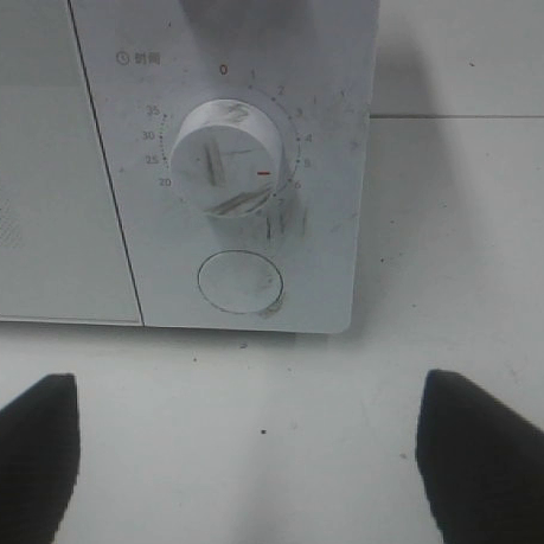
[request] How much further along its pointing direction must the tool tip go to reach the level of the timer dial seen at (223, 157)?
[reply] 0.090 meters
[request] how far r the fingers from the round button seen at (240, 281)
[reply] 0.129 meters
